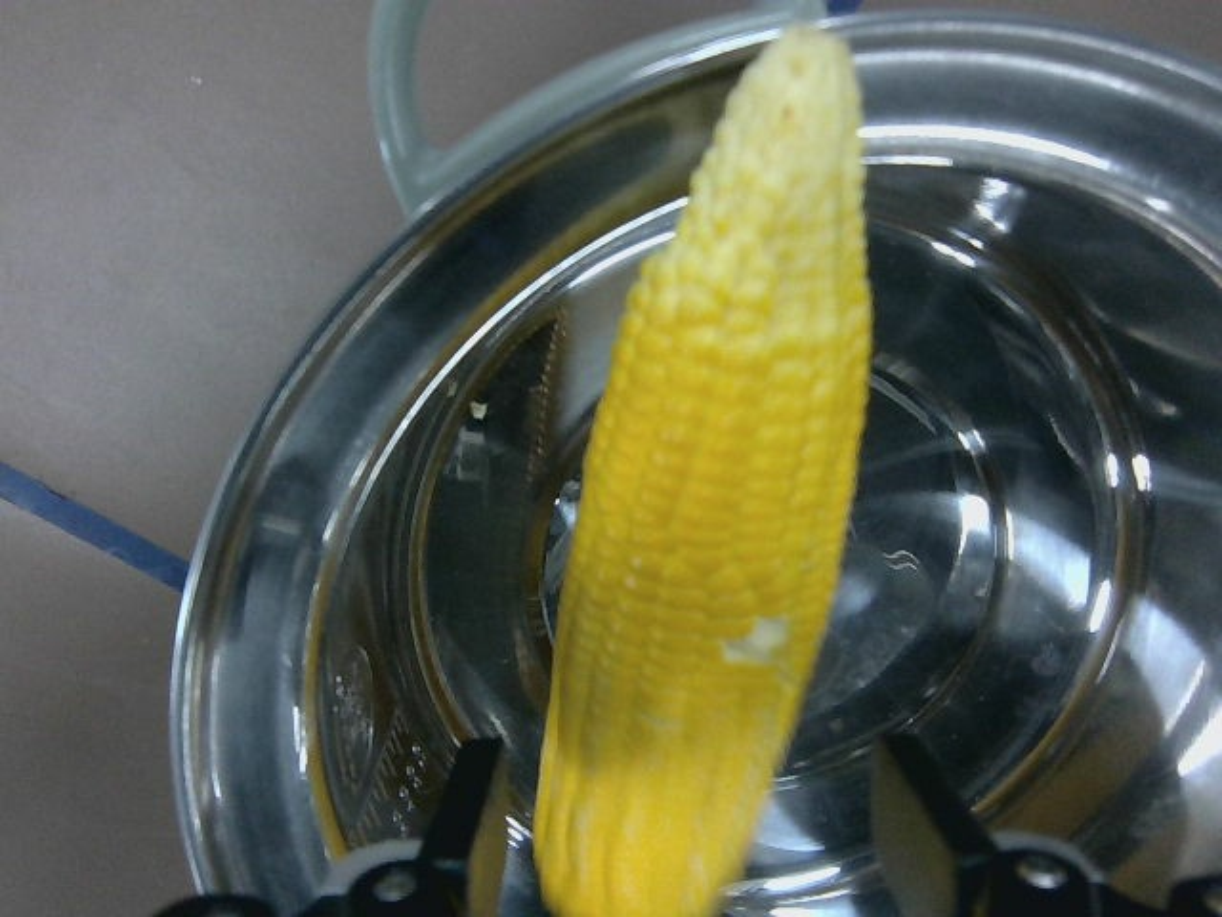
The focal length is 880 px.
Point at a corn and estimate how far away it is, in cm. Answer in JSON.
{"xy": [701, 572], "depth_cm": 14.5}
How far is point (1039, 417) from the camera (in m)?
0.231
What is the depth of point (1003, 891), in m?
0.114
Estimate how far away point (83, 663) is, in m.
0.280
